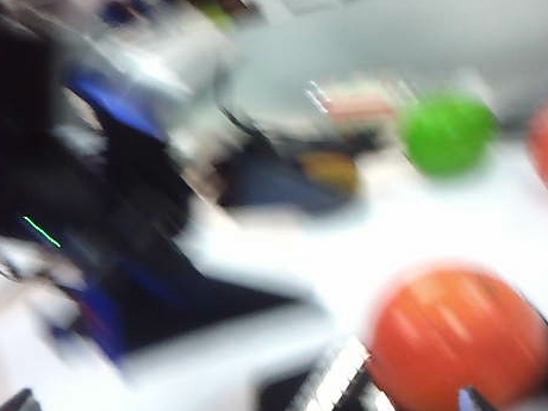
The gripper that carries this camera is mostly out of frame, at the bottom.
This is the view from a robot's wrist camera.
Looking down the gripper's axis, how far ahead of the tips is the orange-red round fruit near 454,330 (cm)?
About 10cm
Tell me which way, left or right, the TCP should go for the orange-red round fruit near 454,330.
Right
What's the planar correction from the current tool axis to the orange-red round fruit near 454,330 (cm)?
Right 7cm and down 9cm
